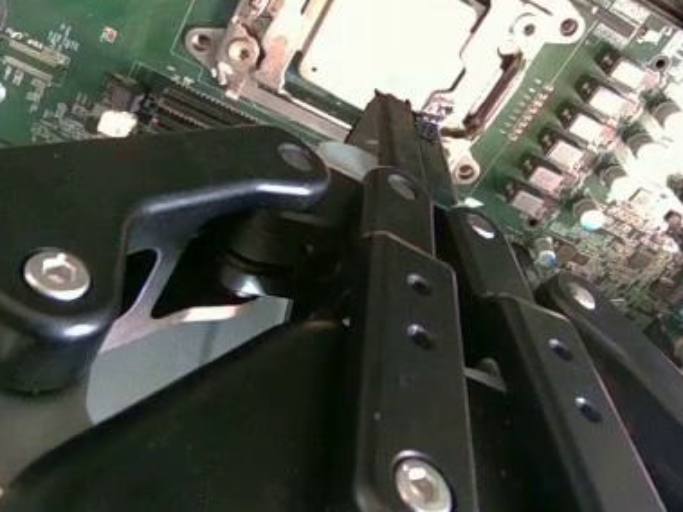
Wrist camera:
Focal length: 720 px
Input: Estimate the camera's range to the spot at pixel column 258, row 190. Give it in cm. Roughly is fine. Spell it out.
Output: Ten centimetres.
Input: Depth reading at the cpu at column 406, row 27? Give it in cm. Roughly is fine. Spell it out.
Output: Twenty centimetres.
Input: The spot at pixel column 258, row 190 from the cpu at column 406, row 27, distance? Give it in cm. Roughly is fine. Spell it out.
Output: Twelve centimetres.
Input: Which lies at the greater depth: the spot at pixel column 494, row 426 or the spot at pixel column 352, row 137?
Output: The spot at pixel column 352, row 137.
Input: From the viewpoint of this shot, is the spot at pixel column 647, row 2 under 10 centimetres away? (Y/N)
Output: N.
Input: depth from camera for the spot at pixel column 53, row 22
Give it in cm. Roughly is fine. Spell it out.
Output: Twenty-one centimetres.
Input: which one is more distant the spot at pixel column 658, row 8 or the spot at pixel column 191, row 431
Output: The spot at pixel column 658, row 8.
